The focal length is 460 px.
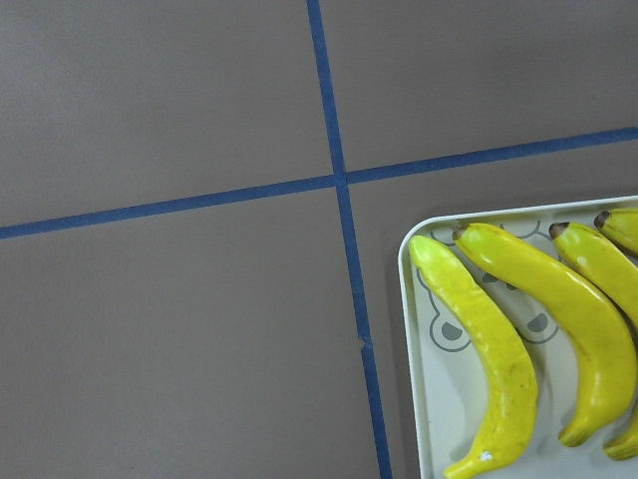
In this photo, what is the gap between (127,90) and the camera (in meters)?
0.39

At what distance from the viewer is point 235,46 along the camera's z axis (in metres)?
0.38

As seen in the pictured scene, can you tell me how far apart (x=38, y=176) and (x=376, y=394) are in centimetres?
34.1

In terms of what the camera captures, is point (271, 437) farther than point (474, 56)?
Yes

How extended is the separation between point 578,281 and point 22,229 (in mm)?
452

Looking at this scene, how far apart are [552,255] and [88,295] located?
388 millimetres

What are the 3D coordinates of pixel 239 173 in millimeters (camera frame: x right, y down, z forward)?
(-66, -57, 384)

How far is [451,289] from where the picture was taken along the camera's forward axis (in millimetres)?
345

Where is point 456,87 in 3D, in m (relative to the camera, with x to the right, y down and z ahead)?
(0.109, -0.123, 0.369)

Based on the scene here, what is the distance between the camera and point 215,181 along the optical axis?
1.265 ft

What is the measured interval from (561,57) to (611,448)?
0.31m

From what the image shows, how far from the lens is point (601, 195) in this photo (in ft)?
1.20

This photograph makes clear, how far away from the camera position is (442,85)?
37.0 centimetres

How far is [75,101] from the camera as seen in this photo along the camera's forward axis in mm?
391

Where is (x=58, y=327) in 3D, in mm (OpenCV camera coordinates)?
(-226, 74, 401)

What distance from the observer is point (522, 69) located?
1.197ft

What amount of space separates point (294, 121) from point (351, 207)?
0.276 feet

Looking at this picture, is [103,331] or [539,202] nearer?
[539,202]

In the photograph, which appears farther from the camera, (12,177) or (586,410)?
(12,177)

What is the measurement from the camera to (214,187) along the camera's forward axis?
386 mm

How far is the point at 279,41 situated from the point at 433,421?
1.098ft
